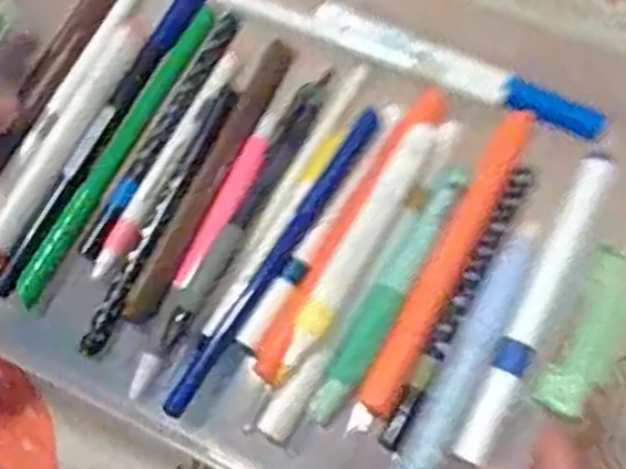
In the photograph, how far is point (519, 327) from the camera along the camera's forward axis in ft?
1.075

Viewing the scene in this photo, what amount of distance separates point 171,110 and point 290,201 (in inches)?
3.02

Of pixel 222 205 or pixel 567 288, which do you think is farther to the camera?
pixel 222 205

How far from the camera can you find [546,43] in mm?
631

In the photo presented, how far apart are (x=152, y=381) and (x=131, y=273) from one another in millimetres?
48

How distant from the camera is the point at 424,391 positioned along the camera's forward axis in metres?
0.324

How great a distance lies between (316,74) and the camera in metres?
0.386

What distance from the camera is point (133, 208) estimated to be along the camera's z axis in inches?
14.51

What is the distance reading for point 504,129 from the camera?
359mm

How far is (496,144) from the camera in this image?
0.356 m

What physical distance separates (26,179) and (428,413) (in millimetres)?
208

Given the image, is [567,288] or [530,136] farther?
[530,136]

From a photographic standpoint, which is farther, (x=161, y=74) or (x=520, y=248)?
(x=161, y=74)

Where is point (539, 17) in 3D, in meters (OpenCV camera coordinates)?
(0.177, -0.171, 0.647)

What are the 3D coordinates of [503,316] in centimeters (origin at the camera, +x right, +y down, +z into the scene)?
(7.7, 3.3, 33.1)

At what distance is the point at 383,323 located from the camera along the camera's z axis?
0.338 m

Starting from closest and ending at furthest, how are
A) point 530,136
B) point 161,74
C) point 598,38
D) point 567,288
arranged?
1. point 567,288
2. point 530,136
3. point 161,74
4. point 598,38

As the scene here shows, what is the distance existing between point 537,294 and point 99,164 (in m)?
0.203

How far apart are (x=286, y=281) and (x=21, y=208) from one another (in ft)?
0.419

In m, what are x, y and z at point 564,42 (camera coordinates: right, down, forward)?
(0.193, -0.148, 0.634)

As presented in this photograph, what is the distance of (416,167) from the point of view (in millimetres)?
349

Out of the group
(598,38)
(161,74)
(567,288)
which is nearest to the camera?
(567,288)

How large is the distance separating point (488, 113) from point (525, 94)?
19mm
